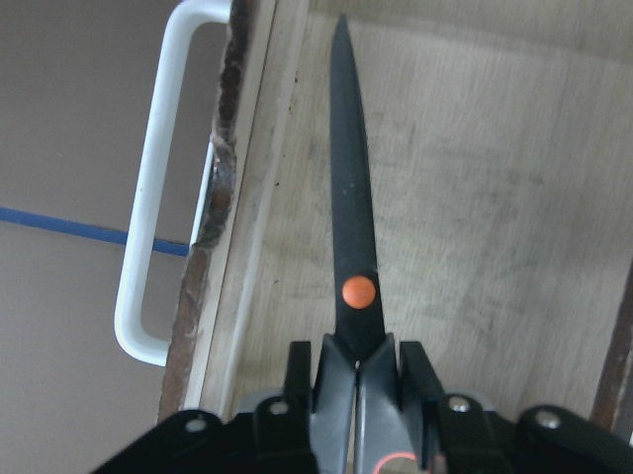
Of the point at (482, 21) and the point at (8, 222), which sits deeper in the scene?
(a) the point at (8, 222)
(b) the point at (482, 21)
a
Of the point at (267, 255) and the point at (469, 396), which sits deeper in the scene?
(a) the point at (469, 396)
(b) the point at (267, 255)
b
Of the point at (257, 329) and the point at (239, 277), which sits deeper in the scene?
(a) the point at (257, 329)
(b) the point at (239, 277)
a
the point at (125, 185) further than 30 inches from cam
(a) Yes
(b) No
b
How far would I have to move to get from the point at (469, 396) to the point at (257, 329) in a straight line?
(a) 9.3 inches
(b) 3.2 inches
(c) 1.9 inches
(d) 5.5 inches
d
